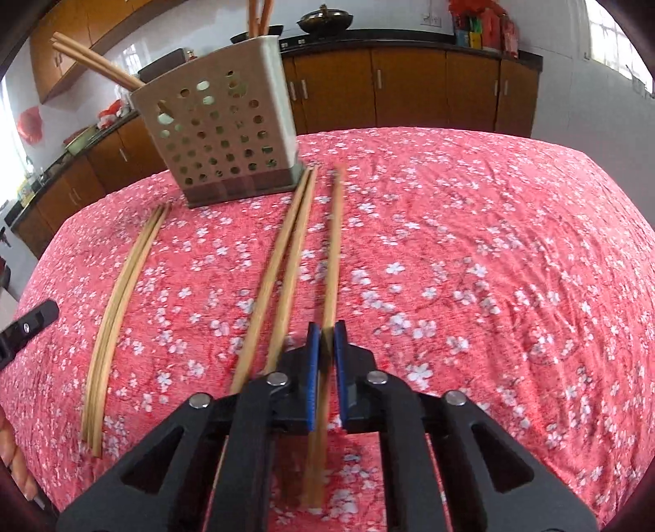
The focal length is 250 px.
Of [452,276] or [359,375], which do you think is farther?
[452,276]

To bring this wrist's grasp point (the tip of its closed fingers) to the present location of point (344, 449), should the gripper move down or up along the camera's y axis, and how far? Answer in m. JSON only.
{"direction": "down", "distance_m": 0.043}

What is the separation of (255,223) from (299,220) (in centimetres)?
3.9

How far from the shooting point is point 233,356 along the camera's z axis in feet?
0.41

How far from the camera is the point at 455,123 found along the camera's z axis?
1.14 m

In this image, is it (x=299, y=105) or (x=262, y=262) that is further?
(x=299, y=105)

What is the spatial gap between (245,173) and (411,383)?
0.664ft

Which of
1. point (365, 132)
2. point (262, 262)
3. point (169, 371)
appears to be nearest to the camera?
point (169, 371)

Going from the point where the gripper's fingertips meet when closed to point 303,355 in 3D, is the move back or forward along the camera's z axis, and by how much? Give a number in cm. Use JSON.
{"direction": "back", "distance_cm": 4.1}

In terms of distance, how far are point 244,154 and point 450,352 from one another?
0.20m

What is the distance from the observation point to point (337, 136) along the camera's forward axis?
289mm

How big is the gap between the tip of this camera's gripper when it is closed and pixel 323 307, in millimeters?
16

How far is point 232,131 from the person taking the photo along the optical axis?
17.1 cm

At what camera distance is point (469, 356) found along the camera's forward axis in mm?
105

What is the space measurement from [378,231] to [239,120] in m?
0.14

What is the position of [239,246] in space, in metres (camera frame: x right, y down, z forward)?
(-0.065, -0.014, 0.179)

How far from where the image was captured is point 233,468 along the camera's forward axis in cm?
3.8

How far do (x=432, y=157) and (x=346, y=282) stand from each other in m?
0.18

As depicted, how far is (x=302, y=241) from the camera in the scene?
0.559ft

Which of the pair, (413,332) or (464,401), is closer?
(464,401)

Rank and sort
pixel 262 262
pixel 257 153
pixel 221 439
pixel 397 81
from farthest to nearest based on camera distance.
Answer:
pixel 397 81, pixel 257 153, pixel 262 262, pixel 221 439

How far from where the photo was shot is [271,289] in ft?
0.48

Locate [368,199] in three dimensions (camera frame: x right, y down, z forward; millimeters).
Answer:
(33, -53, 196)

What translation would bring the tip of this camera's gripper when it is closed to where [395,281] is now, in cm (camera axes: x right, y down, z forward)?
(3.8, -2.7, 1.2)

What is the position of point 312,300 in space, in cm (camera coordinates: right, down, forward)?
(-0.8, 1.9, 14.1)

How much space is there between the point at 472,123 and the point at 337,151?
1.40 m

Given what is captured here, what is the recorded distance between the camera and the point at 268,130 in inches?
6.86
